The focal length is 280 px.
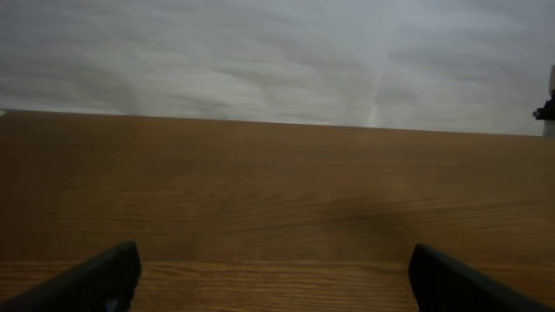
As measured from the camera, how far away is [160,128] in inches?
23.09

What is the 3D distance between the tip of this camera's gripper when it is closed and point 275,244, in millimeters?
245

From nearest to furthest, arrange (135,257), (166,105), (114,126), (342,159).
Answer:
(135,257) < (342,159) < (114,126) < (166,105)

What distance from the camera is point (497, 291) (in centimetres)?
6.5

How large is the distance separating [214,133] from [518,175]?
0.584 meters

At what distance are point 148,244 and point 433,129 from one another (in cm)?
66.2

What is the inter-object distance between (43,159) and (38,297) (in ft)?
1.682

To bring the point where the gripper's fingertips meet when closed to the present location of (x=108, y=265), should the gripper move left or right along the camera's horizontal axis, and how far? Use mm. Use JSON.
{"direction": "left", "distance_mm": 48}

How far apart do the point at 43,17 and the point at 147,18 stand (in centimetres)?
19.5

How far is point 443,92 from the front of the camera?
0.631 metres

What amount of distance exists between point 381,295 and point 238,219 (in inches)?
7.28

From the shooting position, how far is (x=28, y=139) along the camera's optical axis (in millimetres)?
510

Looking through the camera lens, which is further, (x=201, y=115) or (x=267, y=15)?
(x=201, y=115)

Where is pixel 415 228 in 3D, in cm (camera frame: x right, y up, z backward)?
(19.2, -9.6, -37.2)

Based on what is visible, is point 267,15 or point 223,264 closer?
point 223,264

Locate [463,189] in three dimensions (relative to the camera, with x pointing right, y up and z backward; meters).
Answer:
(0.318, -0.054, -0.461)

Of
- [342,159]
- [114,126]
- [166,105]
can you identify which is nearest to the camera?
[342,159]

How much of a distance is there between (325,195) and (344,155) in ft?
0.471

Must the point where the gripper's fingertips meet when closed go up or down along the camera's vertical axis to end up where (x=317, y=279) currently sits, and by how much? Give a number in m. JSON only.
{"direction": "down", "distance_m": 0.093}

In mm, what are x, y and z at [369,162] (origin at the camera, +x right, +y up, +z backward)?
(183, -11, -521)

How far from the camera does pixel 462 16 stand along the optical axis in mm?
553

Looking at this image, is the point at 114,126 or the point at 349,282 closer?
the point at 349,282

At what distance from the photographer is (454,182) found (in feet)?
1.570

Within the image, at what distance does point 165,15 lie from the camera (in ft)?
1.756

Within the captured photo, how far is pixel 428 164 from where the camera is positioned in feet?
1.735

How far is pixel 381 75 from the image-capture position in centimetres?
60.7

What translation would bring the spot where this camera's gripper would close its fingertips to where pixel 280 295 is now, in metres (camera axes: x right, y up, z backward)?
(0.009, -0.101, -0.179)
